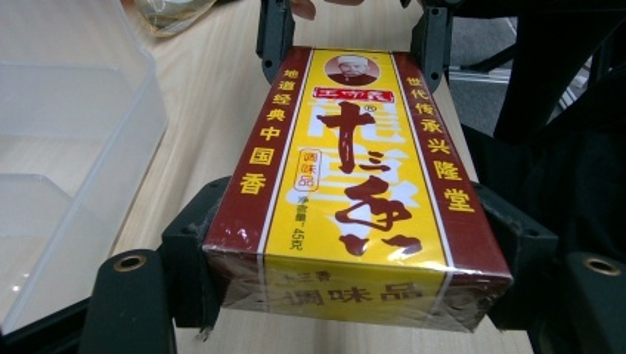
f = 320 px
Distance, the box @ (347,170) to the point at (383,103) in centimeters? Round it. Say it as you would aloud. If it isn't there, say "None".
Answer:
Four centimetres.
